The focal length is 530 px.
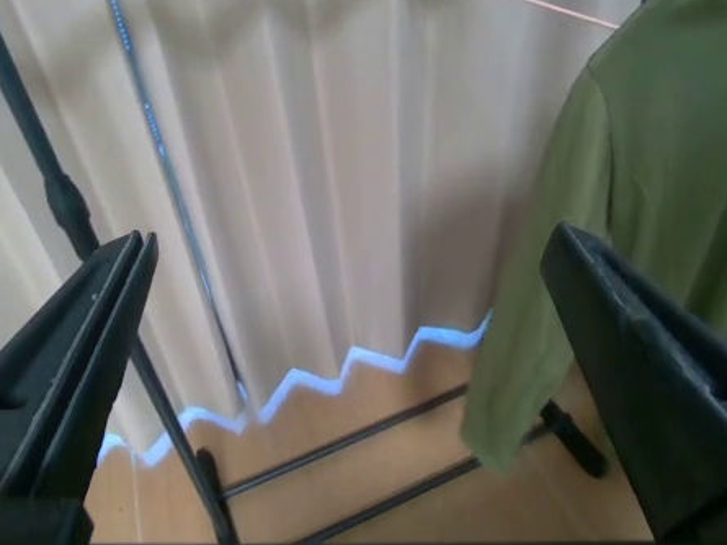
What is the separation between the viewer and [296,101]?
818 millimetres

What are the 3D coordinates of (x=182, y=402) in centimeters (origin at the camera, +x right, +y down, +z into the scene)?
(-42.0, 30.0, 118.3)

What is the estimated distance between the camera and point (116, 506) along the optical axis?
1076 millimetres

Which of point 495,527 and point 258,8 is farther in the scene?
point 495,527

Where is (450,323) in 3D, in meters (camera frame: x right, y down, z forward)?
(0.212, 0.130, 1.365)

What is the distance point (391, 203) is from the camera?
1.04 meters

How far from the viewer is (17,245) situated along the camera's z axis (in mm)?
788

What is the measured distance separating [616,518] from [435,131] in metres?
0.82

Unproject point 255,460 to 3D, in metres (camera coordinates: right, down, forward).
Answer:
(-0.243, 0.420, 1.158)

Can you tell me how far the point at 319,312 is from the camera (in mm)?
1116

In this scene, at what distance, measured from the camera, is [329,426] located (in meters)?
1.22

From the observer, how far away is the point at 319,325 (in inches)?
45.10

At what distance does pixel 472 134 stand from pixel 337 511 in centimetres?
79.3

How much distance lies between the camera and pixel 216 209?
2.864 feet

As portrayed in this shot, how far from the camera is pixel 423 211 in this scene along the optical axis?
1098 millimetres

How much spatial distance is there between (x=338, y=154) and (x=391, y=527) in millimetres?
730

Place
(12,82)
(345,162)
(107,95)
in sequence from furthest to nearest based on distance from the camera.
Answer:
(345,162) → (107,95) → (12,82)

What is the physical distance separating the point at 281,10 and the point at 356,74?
0.17 metres

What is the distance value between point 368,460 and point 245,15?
898 millimetres

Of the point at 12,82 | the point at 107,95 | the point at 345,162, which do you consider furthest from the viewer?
the point at 345,162

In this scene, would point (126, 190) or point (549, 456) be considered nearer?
point (126, 190)

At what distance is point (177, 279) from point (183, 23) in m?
0.43

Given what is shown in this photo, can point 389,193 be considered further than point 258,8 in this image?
Yes
